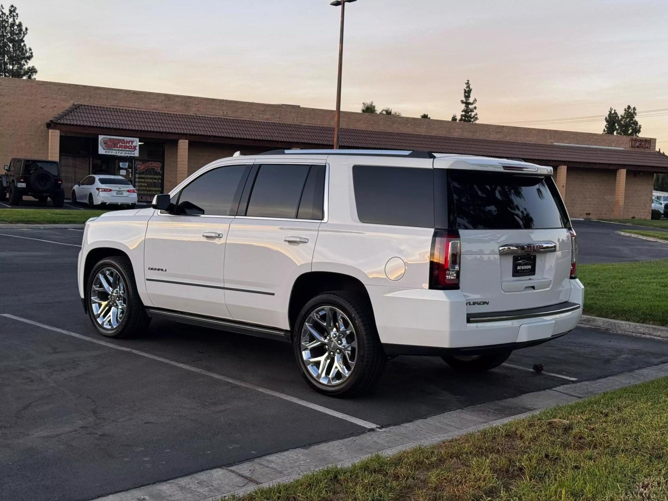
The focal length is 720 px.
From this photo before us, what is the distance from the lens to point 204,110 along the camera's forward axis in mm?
38938

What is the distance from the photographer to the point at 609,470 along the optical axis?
4.05 metres

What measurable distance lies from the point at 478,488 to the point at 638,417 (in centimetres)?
182

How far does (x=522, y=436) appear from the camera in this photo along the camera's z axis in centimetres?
475

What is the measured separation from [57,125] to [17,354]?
2896 cm

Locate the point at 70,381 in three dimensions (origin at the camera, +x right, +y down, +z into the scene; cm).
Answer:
(-225, 112, 618)

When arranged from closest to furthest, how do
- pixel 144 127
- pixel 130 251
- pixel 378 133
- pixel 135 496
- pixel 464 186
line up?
pixel 135 496, pixel 464 186, pixel 130 251, pixel 144 127, pixel 378 133

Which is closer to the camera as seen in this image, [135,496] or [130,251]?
[135,496]

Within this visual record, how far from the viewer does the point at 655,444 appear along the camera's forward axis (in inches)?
176

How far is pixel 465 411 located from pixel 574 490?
6.77 ft

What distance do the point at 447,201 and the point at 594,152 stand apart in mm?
47356

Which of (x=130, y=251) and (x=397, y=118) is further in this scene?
(x=397, y=118)

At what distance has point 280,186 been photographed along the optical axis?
6691mm

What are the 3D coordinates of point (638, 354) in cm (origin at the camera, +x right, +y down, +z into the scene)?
(345, 118, 820)

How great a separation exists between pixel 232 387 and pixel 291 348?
1687 millimetres

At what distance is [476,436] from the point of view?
15.7 feet

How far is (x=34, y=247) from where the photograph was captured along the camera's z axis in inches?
647

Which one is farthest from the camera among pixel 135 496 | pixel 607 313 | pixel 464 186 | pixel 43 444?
pixel 607 313

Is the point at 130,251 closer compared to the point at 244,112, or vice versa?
the point at 130,251

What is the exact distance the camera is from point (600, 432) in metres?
4.74

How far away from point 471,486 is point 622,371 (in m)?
4.08

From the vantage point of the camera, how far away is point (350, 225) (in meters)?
5.97

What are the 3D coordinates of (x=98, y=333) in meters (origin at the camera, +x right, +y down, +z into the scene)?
(-2.66, 0.93, 8.15)
